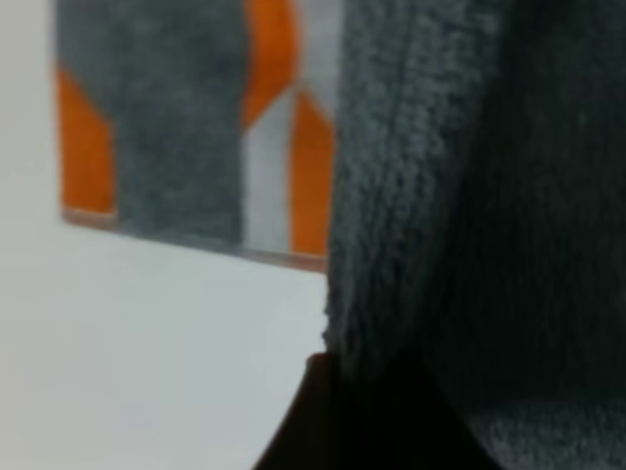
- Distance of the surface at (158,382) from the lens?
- about 10.0 in
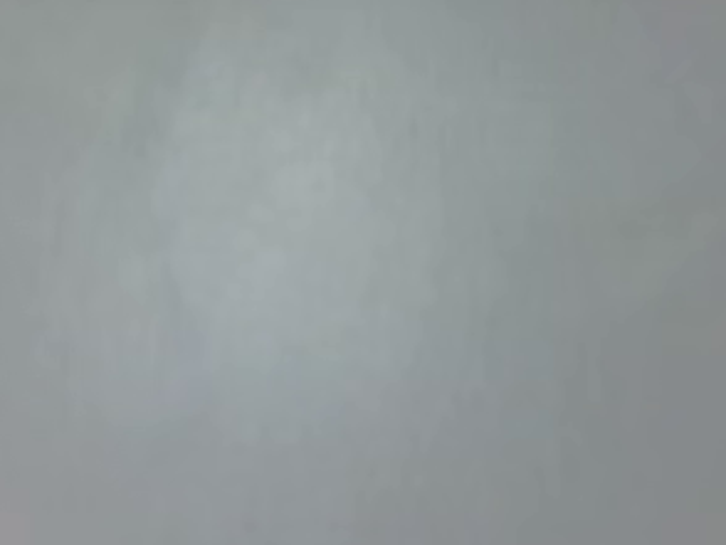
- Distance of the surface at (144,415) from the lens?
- about 12.3 in
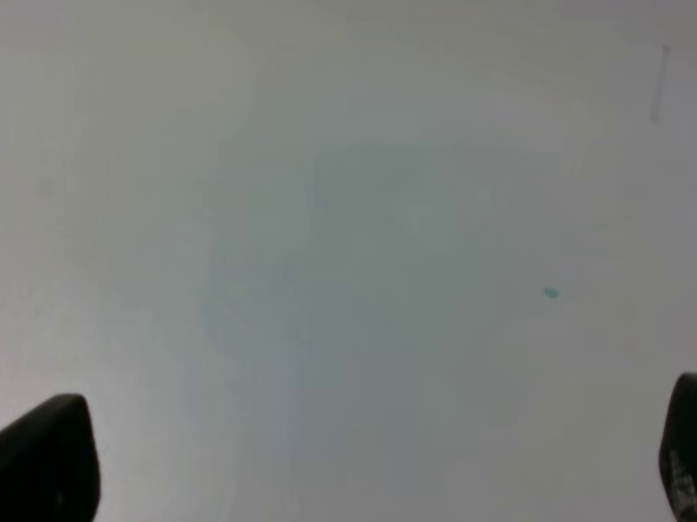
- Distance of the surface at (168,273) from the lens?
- about 14.7 in
